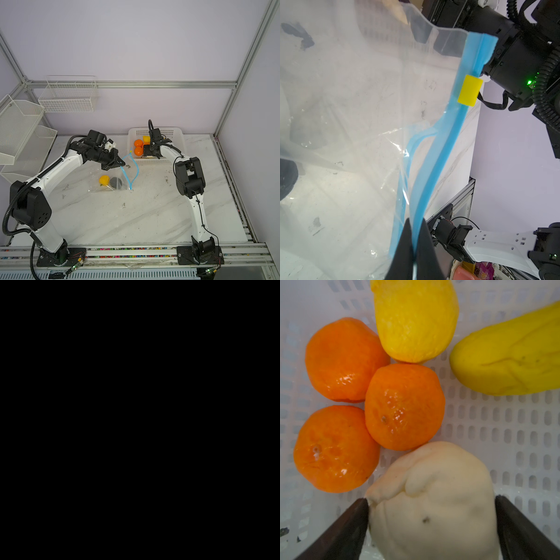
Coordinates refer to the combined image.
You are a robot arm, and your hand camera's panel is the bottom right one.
* **depth to the cream-white bulb at <433, 493>:** 75 mm
* **depth to pixel <376, 432>:** 108 mm
* **depth to pixel <395, 369>:** 106 mm
* **depth to pixel <457, 481>:** 77 mm
* **depth to pixel <302, 372>:** 133 mm
* **depth to pixel <318, 438>:** 110 mm
* **pixel <396, 536> depth from viewpoint:** 75 mm
